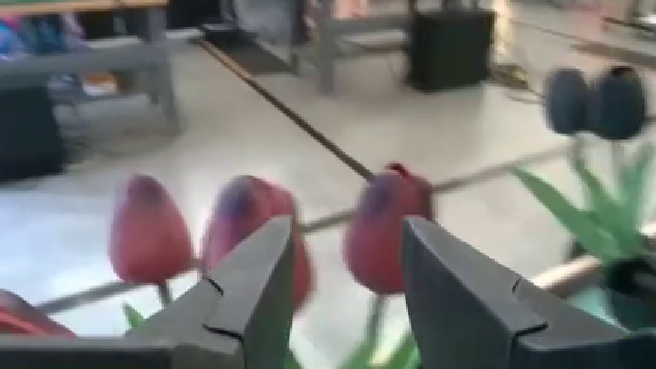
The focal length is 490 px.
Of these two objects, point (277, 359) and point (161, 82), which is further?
point (161, 82)

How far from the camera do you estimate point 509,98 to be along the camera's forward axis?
12.529ft

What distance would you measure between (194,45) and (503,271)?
5335mm

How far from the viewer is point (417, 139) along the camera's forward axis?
10.245ft

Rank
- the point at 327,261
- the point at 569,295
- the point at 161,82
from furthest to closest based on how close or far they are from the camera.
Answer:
the point at 161,82 > the point at 327,261 > the point at 569,295

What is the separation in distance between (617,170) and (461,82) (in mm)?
3831

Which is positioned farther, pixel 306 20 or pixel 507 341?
pixel 306 20

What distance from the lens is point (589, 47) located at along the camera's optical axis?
4.881m

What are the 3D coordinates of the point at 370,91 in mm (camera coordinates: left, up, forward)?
(-340, 752, 3897)

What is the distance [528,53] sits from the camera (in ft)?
15.494

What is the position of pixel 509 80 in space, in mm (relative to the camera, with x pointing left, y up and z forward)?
(-1529, 883, 4132)

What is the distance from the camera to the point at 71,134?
3074 millimetres

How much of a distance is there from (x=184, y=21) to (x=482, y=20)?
2.931m

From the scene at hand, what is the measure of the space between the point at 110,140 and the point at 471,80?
279.0 cm

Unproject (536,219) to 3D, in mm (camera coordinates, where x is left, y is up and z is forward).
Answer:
(-990, -161, 2368)

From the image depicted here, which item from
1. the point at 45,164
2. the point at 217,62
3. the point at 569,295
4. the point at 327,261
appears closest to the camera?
the point at 569,295

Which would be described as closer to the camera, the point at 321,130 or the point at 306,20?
the point at 321,130

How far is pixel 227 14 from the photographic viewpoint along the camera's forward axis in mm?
5056

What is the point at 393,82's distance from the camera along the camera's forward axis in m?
4.085

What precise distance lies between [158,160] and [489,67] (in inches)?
108.01

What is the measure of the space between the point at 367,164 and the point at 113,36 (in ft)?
5.655

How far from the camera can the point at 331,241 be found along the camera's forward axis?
216.0 centimetres

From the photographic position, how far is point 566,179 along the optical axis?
2.708 metres
